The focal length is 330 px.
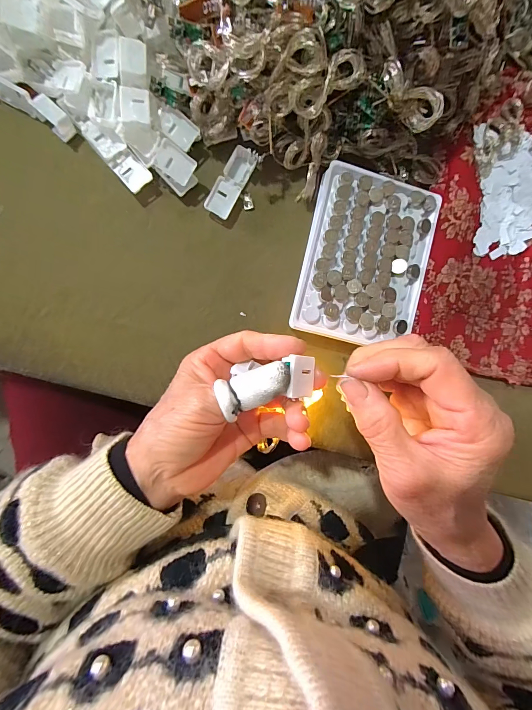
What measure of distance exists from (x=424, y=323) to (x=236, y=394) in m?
0.177

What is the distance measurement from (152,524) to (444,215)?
323 millimetres

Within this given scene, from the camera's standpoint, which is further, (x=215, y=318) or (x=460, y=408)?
(x=215, y=318)

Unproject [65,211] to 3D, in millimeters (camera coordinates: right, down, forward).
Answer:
(-153, -109, 252)

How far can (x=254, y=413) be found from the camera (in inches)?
9.33

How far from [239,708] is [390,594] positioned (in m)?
0.159

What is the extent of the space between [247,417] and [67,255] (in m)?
0.184

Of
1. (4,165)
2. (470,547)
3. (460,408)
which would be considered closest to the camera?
(460,408)

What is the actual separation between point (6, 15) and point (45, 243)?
0.141m

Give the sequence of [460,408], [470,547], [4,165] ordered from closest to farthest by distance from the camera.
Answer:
[460,408], [470,547], [4,165]

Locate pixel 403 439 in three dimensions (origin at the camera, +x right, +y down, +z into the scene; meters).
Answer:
(0.070, 0.043, 0.169)

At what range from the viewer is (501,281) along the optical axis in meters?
0.287

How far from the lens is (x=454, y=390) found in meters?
0.156

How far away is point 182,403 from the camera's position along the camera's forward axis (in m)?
0.200

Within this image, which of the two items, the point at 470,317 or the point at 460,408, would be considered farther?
the point at 470,317

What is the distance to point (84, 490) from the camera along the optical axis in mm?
211

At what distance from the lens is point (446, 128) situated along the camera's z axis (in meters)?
0.269

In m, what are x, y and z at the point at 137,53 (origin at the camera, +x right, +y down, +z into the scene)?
(-0.085, -0.199, 0.219)

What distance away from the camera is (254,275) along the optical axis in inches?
10.53

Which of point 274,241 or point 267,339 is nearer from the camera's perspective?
point 267,339

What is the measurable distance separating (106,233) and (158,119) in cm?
9.1

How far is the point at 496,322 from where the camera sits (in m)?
0.289

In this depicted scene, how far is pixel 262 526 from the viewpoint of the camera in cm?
21.5
